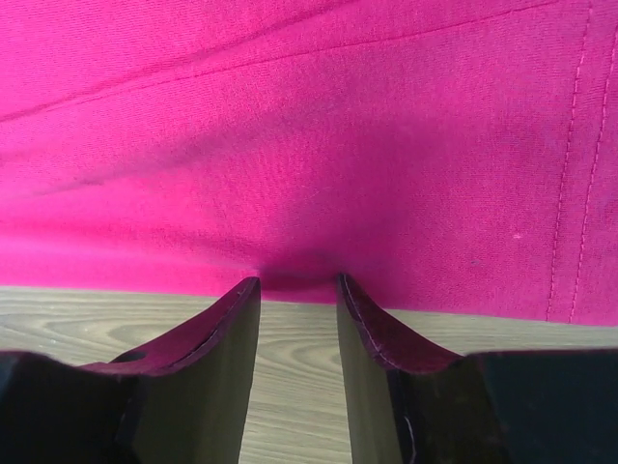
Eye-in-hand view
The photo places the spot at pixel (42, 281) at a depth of 196 mm.
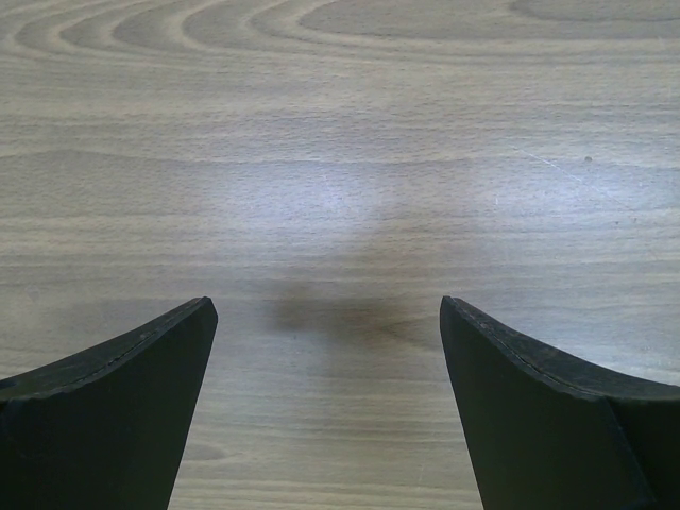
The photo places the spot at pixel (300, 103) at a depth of 194 mm.
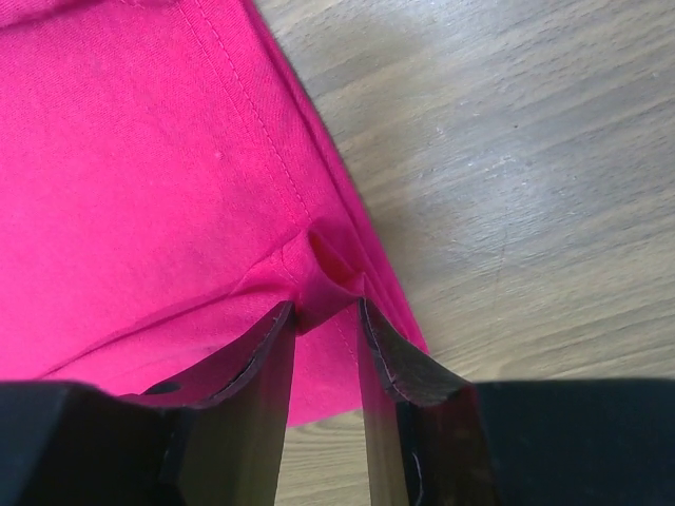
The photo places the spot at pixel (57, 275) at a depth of 175 mm.
